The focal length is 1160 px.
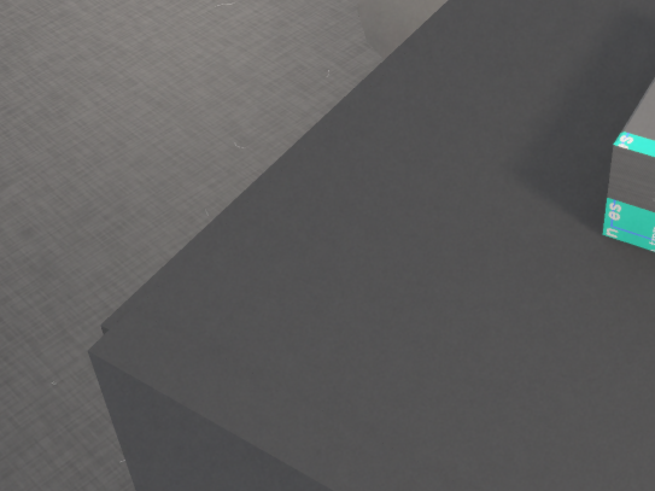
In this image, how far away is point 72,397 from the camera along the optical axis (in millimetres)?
733

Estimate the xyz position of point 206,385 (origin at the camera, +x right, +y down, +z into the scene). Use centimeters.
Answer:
(-2.9, 3.3, 27.9)

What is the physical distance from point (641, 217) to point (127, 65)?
2.437 ft

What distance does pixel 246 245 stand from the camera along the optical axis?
312 mm

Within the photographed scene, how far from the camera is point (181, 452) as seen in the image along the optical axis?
0.295 m

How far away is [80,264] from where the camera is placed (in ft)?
2.674

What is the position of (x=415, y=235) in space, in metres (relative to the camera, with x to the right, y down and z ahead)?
(0.024, -0.003, 0.309)

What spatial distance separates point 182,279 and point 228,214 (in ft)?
0.085

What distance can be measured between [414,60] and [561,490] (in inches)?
6.31

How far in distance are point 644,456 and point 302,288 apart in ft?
0.312

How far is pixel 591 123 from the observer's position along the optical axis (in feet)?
1.103

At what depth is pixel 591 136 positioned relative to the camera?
33.2cm

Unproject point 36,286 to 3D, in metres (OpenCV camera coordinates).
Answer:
(-0.199, 0.028, 0.804)

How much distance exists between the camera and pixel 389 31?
2.512ft

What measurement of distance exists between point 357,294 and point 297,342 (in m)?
0.021

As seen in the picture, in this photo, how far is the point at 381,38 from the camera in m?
0.771

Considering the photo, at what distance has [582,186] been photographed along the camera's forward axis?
0.318 m
